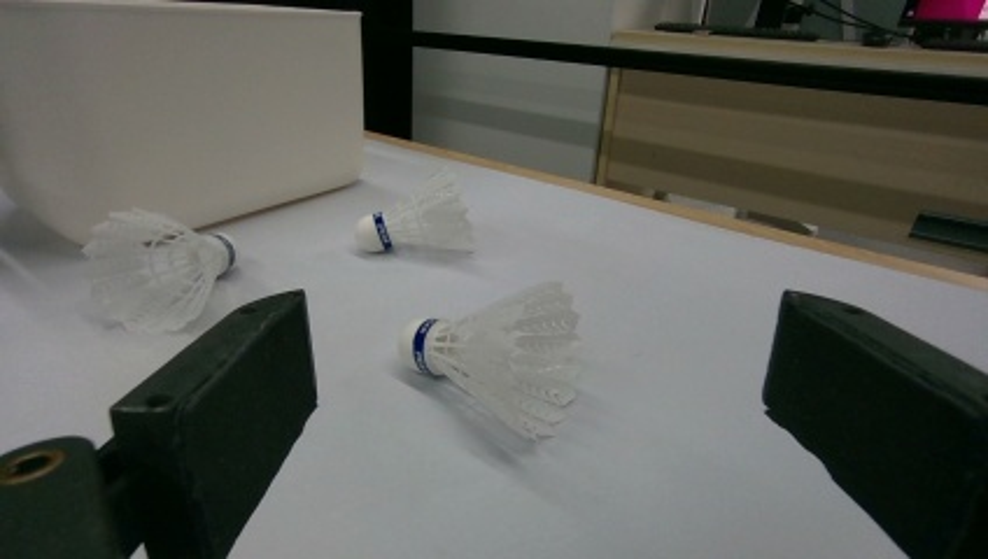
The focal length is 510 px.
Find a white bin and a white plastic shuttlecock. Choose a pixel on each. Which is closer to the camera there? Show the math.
White bin: at (182, 105), depth ≈ 32.7 cm
White plastic shuttlecock: at (136, 278), depth ≈ 25.8 cm
Depths: 25.8 < 32.7
Answer: white plastic shuttlecock
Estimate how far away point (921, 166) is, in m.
1.131
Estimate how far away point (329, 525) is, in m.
0.167
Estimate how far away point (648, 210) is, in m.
0.459
